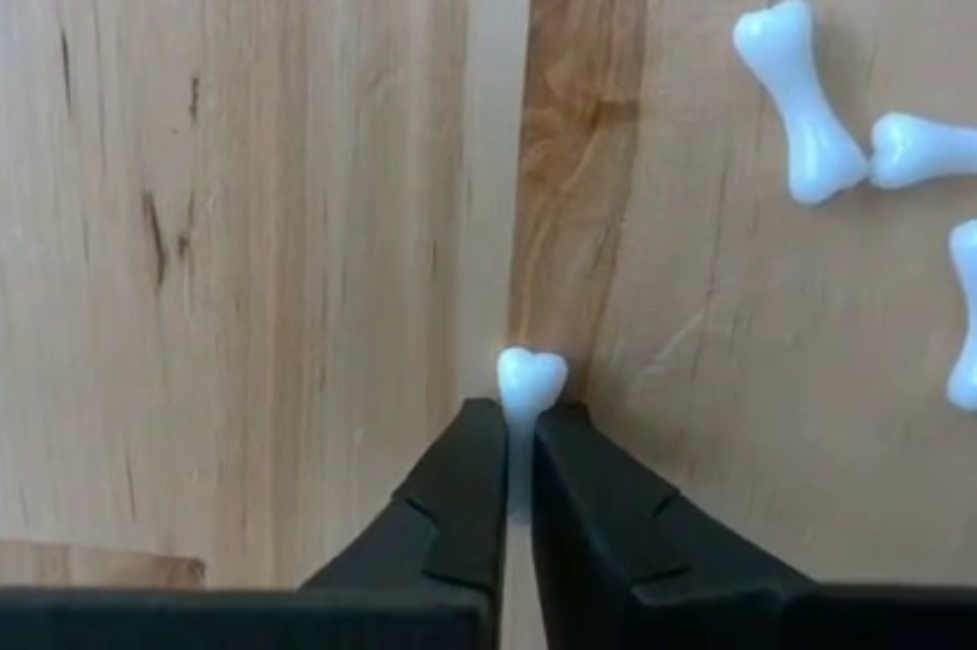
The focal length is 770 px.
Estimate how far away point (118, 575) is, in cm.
11.5
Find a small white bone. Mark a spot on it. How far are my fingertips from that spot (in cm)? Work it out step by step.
Where the fingertips would meet: pixel (518, 441), depth ≈ 11.0 cm
Small white bone: pixel (775, 31), depth ≈ 9.1 cm
Forward = object depth − fingertip depth = 9.1 − 11.0 = -1.9 cm
Right of the fingertips ≈ 2.9 cm
Down from the fingertips ≈ -5.2 cm
Straight-line distance = √(forward² + right² + down²) = √((-1.9)² + 2.9² + (-5.2)²) = 6.2 cm
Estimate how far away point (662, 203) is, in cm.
9.8
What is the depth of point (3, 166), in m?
0.104
